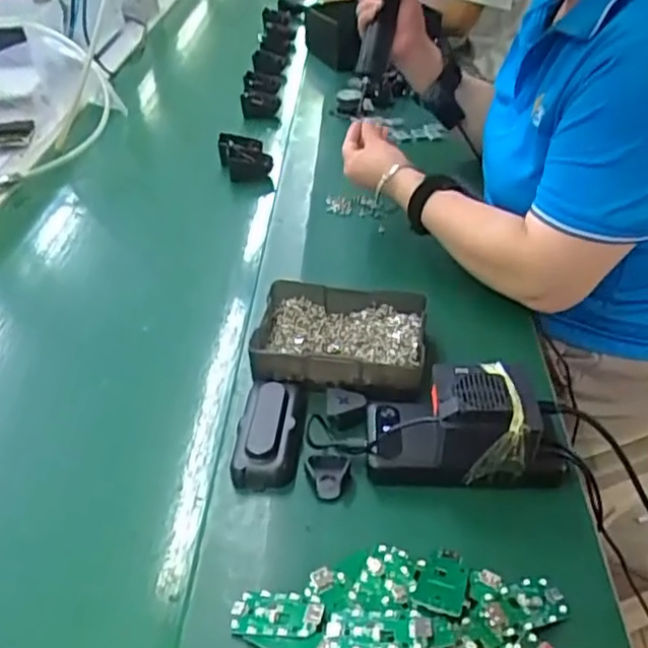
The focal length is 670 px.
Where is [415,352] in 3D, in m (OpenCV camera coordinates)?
(0.086, 0.027, 0.625)

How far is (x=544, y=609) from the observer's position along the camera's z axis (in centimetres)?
45.3

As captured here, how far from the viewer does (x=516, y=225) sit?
0.69m

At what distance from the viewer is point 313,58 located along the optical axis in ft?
4.69

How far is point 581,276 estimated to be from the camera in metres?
0.67

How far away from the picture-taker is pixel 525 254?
67.7 cm

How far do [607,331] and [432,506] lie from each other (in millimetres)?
380

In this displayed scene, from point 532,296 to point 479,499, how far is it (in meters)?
0.25

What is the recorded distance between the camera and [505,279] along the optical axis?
0.71m

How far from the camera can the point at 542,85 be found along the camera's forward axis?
0.71m

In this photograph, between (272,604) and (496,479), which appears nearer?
(272,604)

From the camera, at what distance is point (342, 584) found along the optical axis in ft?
1.51

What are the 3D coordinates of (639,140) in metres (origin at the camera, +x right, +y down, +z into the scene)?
(0.290, -0.168, 0.618)

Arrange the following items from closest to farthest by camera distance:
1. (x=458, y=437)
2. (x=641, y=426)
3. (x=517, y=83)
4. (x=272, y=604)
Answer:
(x=272, y=604), (x=458, y=437), (x=517, y=83), (x=641, y=426)

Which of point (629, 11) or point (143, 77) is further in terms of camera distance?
point (143, 77)

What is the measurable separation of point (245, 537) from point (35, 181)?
2.507 feet

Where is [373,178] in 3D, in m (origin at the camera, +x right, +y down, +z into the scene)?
(0.062, -0.183, 0.845)

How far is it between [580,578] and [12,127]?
1.11m

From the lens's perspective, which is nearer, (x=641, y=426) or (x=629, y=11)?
(x=629, y=11)

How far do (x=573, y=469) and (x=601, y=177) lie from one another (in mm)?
275

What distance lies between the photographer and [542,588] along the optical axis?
0.47m

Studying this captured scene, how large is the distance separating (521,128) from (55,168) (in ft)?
2.34

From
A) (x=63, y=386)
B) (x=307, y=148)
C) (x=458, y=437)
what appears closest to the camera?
(x=458, y=437)
